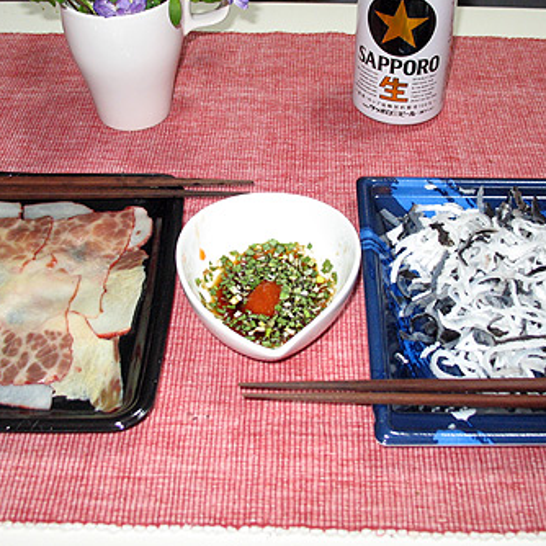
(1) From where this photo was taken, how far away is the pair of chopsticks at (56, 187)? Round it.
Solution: 28 inches
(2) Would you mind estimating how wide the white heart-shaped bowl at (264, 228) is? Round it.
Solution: 4 inches
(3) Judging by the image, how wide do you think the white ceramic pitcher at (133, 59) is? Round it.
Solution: 4 inches
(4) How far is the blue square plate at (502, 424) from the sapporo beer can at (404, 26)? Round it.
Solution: 10 inches
